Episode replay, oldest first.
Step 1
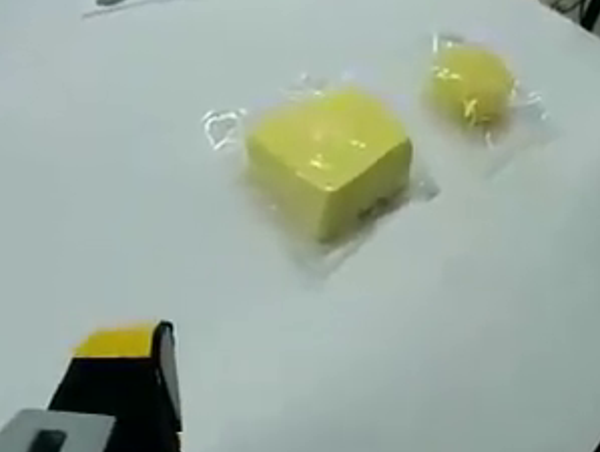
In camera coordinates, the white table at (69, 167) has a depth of 27.2 centimetres.
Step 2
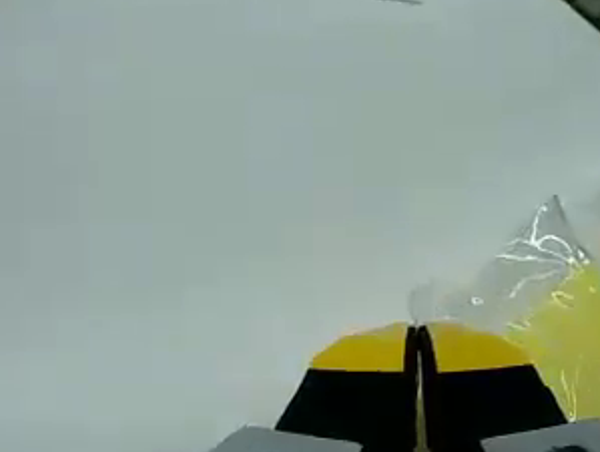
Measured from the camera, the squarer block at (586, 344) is 12.2 centimetres away.
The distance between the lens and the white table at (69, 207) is 15.3 centimetres.
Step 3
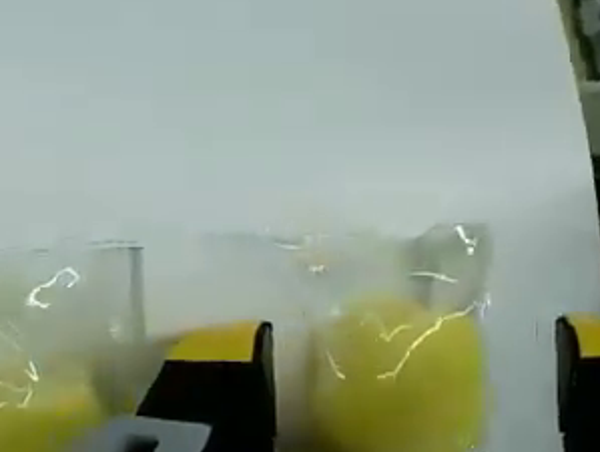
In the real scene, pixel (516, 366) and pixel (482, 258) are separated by 9.7 centimetres, point to point.
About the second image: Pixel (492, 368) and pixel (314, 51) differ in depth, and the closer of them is pixel (492, 368).
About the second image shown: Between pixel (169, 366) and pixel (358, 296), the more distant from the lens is pixel (358, 296).
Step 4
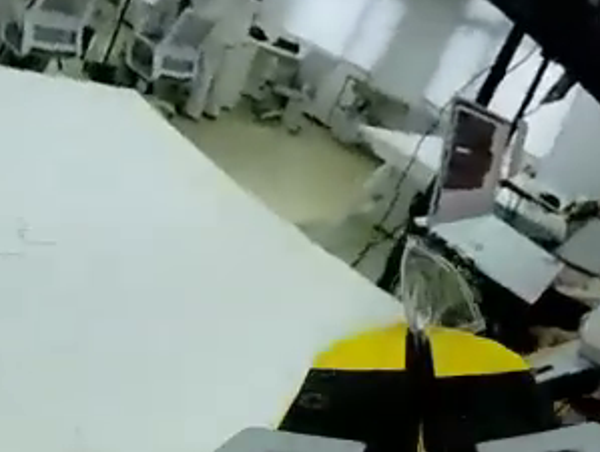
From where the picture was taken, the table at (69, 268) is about 45.3 centimetres away.
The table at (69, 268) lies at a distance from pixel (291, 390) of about 28.5 centimetres.
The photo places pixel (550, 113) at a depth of 373.0 centimetres.
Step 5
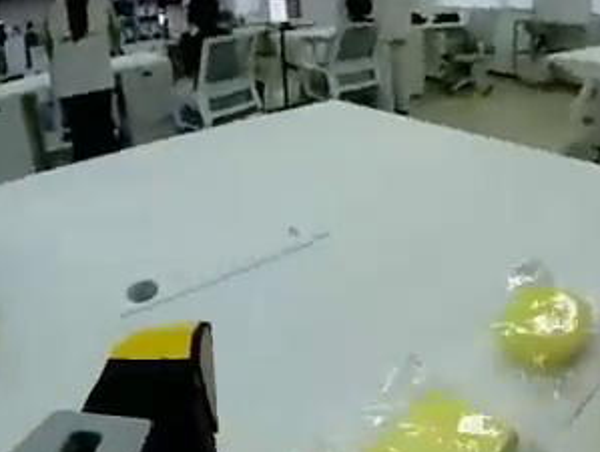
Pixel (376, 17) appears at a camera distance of 312.6 centimetres.
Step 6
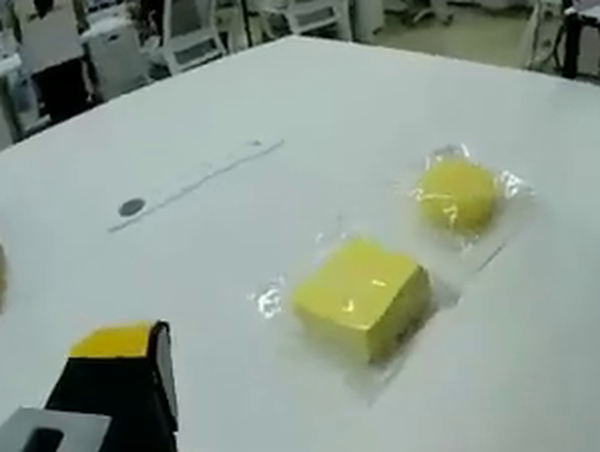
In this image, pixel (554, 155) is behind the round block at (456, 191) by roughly 7.4 centimetres.
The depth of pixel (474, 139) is 52.7 centimetres.
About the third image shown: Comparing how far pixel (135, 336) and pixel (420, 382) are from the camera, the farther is pixel (420, 382).
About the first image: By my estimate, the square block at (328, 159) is 24.5 centimetres from the camera.
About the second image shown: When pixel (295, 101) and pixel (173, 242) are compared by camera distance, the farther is pixel (295, 101).
